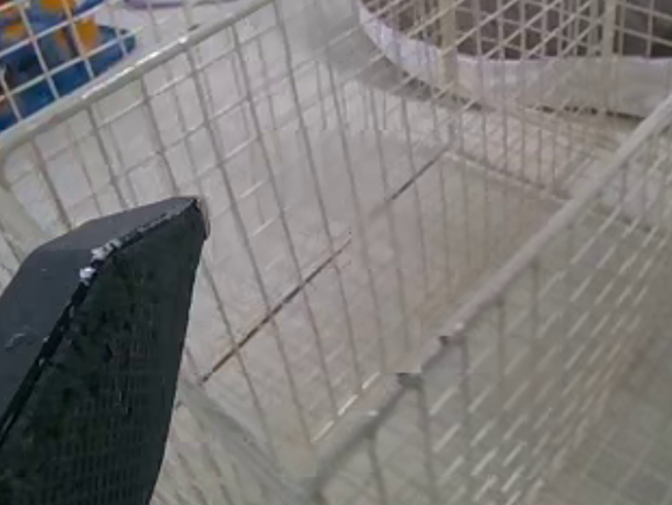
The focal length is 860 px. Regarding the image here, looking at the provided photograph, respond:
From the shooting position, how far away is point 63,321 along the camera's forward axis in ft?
0.227

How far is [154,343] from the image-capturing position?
0.282 feet

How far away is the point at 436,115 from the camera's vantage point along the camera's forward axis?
0.438 metres

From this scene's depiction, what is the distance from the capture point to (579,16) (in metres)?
0.392

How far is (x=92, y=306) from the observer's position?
7.2cm

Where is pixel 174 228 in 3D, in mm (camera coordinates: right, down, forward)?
(-17, -3, 92)

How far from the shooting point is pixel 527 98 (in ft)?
1.358

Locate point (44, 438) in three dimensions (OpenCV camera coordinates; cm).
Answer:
(-2.1, 1.3, 6.5)

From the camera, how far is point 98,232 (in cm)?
8.6

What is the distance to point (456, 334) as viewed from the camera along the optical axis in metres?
0.177

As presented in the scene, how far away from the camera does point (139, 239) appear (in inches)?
3.28
